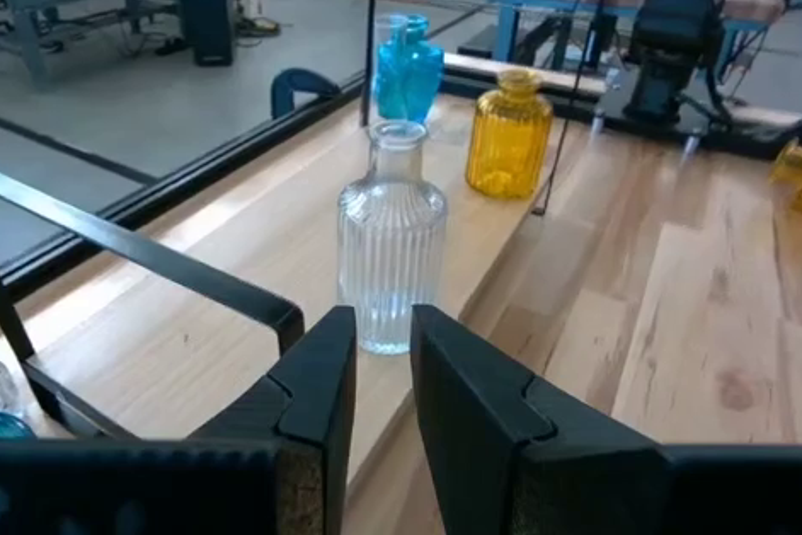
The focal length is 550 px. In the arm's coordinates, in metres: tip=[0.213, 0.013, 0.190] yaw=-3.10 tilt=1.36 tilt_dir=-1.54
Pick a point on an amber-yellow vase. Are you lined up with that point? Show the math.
Amber-yellow vase: at (515, 115)
Where the gripper would land if lowered straight down: below the picture
Gap right in the picture ≈ 0.132 m
Gap up in the picture ≈ 0.339 m
Picture right, in the arm's axes = (cos(yaw), sin(yaw)) = (cos(-3.10), sin(-3.10)) = (-0.999, -0.042)
Picture up, in the arm's axes = (-sin(yaw), cos(yaw)) = (0.042, -0.999)
Move = gap right · picture right + gap up · picture up = 0.132 · (-0.999, -0.042) + 0.339 · (0.042, -0.999) = (-0.118, -0.344) m
New position = tip + move = (0.213, 0.013) + (-0.118, -0.344) = (0.095, -0.331) m
Length of the move = √((-0.118)² + (-0.344)²) = 0.364 m
Lined up (within 0.02 m)? 0.364 ≥ 0.02, so no
